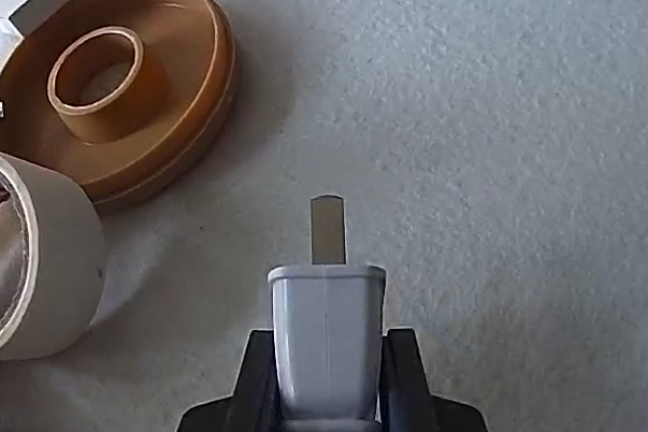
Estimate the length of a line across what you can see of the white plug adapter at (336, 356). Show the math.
Real span: about 1.5 cm
Endpoints: (274, 356), (382, 356)
Span in pixels = 382 - 274 = 108 px
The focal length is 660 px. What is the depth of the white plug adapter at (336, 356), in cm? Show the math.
Distance = focal length * real span / span in pixels = 660 * 1.5 / 108 = 9.2 cm
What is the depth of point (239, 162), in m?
0.18
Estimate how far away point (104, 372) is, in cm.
15.5
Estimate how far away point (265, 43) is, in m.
0.20
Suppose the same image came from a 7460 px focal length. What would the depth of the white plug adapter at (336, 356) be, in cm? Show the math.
Distance = focal length * real span / span in pixels = 7460 * 1.5 / 108 = 103.6 cm
